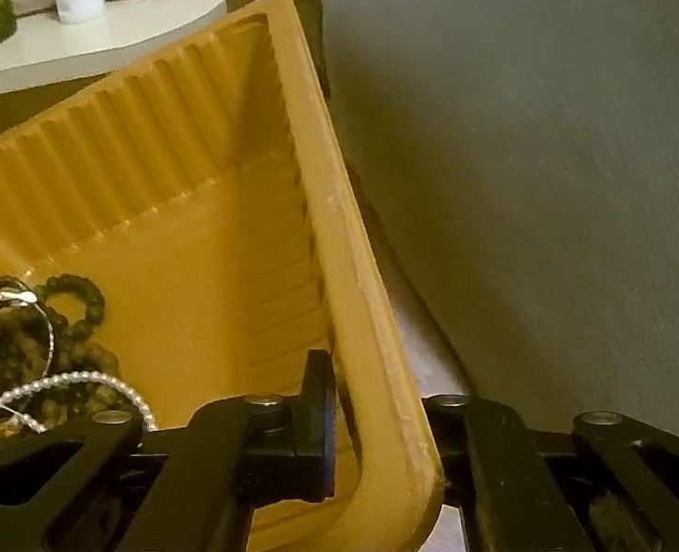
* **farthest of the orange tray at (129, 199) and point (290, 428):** The orange tray at (129, 199).
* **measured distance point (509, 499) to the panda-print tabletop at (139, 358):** Panda-print tabletop not found.
